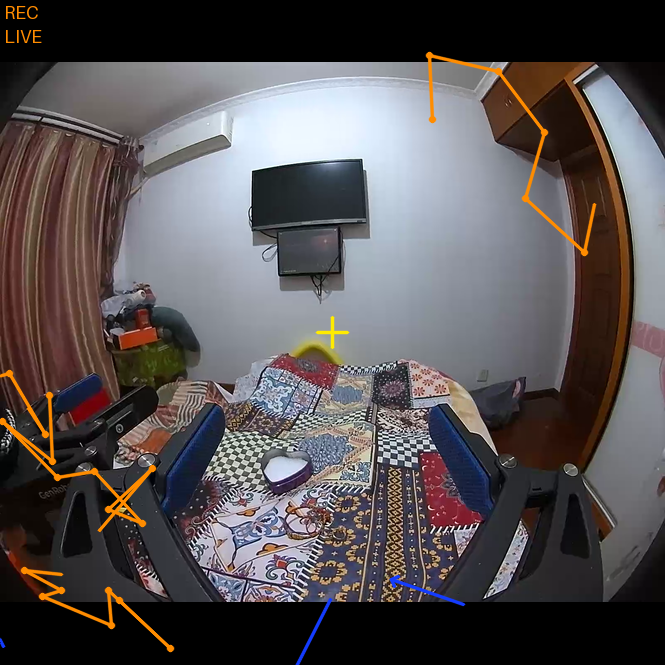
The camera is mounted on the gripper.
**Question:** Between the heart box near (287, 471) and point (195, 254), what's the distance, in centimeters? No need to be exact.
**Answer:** 174

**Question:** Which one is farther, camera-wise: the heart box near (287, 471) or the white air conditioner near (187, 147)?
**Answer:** white air conditioner

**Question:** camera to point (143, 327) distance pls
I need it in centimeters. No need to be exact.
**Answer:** 138

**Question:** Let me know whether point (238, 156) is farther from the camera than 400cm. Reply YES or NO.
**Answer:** NO

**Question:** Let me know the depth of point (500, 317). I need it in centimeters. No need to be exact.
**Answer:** 149

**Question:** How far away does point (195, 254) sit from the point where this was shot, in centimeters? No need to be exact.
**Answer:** 166

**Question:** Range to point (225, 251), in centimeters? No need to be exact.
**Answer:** 163

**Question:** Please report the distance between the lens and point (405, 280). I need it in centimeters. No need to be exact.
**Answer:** 153

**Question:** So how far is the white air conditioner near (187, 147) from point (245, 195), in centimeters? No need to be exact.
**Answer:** 70

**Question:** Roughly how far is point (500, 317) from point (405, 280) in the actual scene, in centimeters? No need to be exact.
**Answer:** 76

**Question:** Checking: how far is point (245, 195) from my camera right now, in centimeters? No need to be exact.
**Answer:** 152

